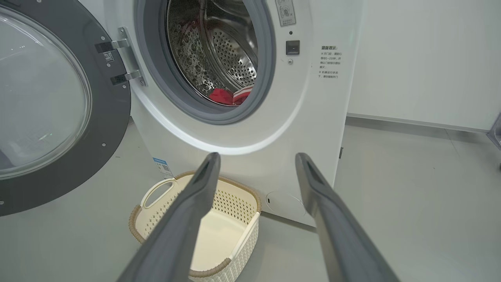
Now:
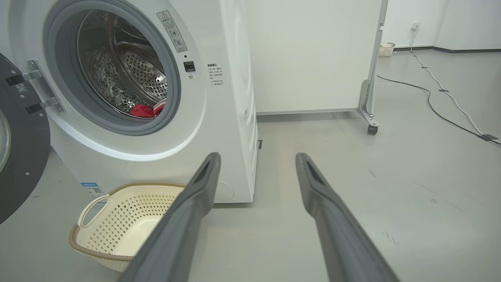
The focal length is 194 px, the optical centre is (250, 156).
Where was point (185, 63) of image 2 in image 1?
[288, 43]
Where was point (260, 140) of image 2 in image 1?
[341, 147]
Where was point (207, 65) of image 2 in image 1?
[321, 48]
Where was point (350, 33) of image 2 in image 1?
out of view
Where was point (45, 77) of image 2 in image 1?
[132, 47]
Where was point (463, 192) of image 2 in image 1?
out of view
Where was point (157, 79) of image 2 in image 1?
[240, 61]
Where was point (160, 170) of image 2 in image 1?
[227, 166]
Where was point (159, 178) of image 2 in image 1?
[224, 173]
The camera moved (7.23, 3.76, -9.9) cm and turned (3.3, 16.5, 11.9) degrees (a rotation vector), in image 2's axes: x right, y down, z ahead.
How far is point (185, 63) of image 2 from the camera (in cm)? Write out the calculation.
Same point in image 1: (288, 43)
Lens distortion: small
Without the rotation = (288, 43) rotated by (-3.3, -16.5, -11.9) degrees = (209, 58)
Disparity in x = 209 − 185 = 24 px
Pixels from centre = 209 − 250 = -41 px
Depth = (focal length × move right − pixels from centre × move ahead) ÷ disparity = (194 × 7.23 − (-41) × (-9.9)) ÷ 24 = (1402.62 − 405.9) ÷ 24 = 996.72 ÷ 24 = 41.5 cm
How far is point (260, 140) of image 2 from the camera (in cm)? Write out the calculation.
Same point in image 1: (341, 147)
Lens distortion: small
Without the rotation = (341, 147) rotated by (-3.3, -16.5, -11.9) degrees = (277, 147)
Disparity in x = 277 − 260 = 17 px
Pixels from centre = 277 − 250 = 27 px
Depth = (focal length × move right − pixels from centre × move ahead) ÷ disparity = (194 × 7.23 − 27 × (-9.9)) ÷ 17 = (1402.62 − (-267.3)) ÷ 17 = 1669.92 ÷ 17 = 98.2 cm
